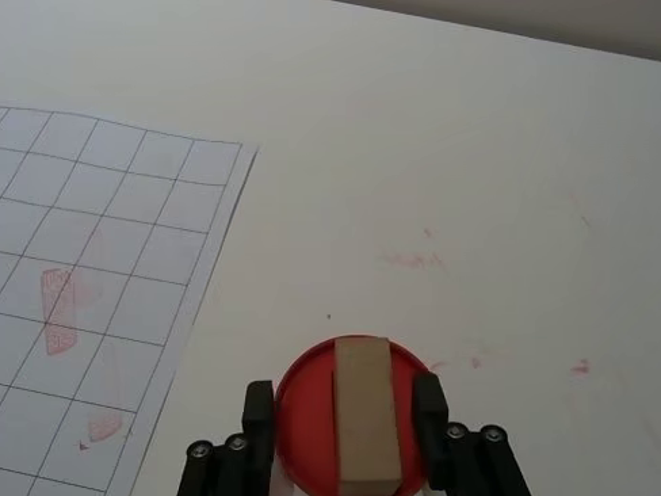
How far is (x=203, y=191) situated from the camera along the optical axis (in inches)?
10.53

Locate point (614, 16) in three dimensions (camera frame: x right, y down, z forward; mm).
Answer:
(174, -141, 325)

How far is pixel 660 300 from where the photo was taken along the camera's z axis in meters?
0.24

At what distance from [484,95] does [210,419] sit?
228 mm

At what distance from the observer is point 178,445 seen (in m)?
0.19

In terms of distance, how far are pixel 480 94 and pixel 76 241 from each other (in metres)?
0.23

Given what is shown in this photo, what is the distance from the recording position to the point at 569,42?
13.49 inches

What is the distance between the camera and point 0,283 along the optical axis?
0.24 m

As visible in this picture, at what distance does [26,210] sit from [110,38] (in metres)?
0.12

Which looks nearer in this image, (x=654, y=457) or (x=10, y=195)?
(x=654, y=457)

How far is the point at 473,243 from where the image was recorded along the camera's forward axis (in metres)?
0.26

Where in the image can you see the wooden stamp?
[365,415]

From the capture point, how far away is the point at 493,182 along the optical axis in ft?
0.90

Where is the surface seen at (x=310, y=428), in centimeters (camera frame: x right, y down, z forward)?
(-0.7, 6.2, 18.0)

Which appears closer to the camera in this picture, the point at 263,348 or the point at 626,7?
the point at 263,348

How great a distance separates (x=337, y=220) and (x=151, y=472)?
0.14m

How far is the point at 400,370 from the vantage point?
0.19 m

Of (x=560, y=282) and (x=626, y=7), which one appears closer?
(x=560, y=282)
